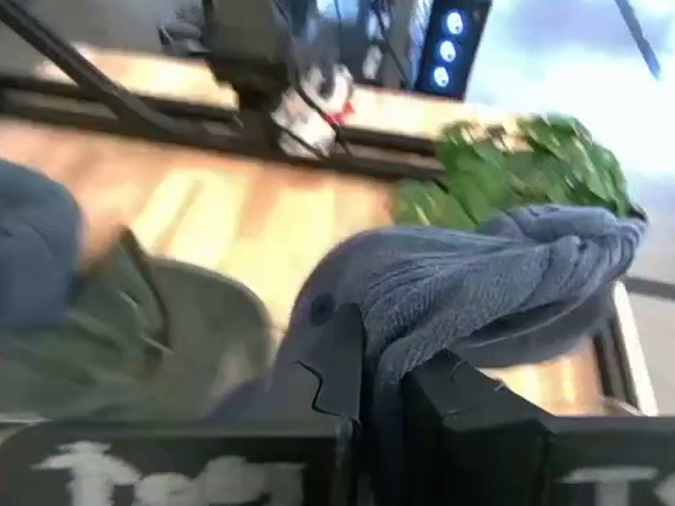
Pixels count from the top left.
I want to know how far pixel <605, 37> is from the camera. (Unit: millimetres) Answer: Pixel <605, 37> sits 2690 millimeters from the camera.
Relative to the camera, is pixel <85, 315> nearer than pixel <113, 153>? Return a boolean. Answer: true
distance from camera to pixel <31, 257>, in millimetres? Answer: Pixel <31, 257> is at a depth of 351 millimeters.
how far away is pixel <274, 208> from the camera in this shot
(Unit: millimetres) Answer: The camera is separated from pixel <274, 208> by 501 millimeters.
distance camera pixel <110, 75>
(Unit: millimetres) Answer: The distance from the camera to pixel <110, 75> is 648 millimeters.
